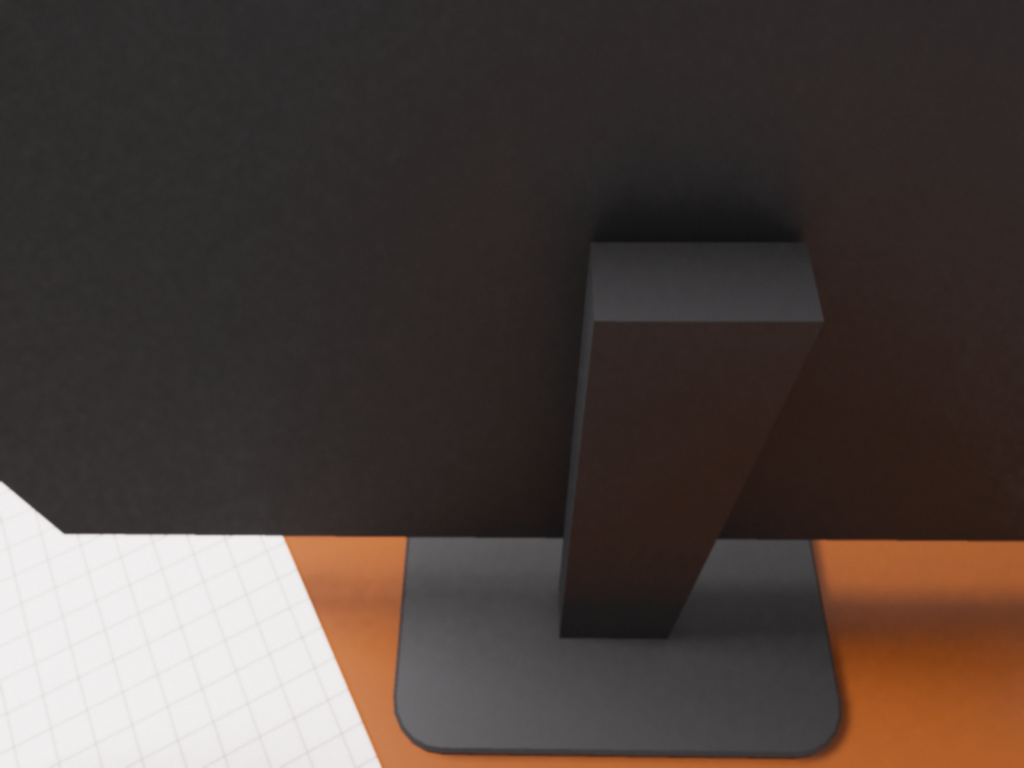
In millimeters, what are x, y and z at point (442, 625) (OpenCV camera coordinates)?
(-36, 124, 437)

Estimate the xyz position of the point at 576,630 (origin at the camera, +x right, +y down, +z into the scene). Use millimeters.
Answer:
(32, 122, 421)

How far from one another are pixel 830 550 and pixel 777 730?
0.106m

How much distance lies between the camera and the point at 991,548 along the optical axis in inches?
18.30

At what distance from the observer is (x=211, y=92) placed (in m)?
0.182

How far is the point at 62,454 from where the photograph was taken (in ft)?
1.068

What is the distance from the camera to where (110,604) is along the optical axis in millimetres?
1218

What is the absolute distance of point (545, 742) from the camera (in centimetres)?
40.6

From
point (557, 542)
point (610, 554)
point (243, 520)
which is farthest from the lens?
point (557, 542)

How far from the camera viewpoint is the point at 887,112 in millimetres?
184

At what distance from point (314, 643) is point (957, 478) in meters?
1.015

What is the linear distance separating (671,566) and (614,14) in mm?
235

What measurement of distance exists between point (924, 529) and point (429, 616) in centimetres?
24.0

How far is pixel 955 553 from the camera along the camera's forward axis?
1.521 ft

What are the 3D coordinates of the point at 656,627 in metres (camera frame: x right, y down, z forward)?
(0.070, 0.119, 0.415)

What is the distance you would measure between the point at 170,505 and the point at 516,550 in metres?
0.180

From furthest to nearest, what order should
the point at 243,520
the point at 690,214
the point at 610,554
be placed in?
the point at 243,520, the point at 610,554, the point at 690,214

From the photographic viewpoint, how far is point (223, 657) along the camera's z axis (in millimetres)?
1175

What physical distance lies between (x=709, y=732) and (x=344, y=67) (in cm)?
35.3

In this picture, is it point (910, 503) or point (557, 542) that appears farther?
point (557, 542)

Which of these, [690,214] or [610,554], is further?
[610,554]

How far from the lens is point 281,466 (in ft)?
1.088
